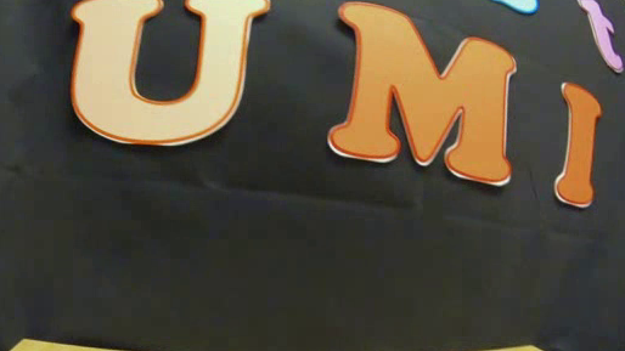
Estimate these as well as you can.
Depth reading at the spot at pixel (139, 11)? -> 579 mm
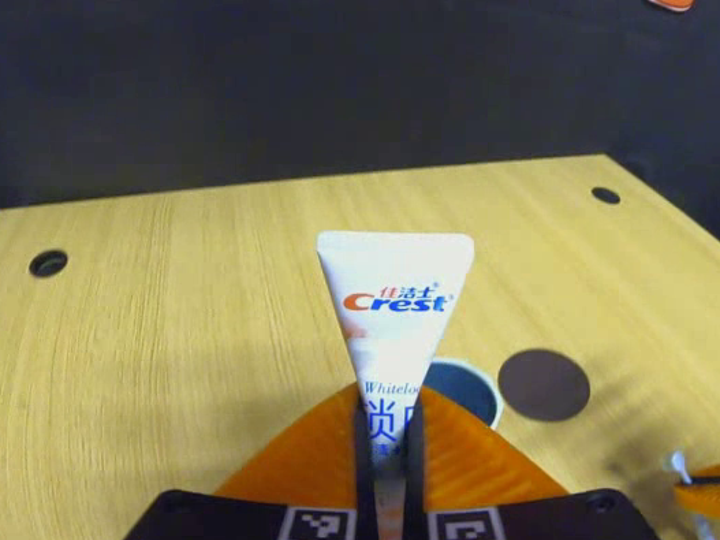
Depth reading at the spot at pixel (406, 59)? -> 508 mm
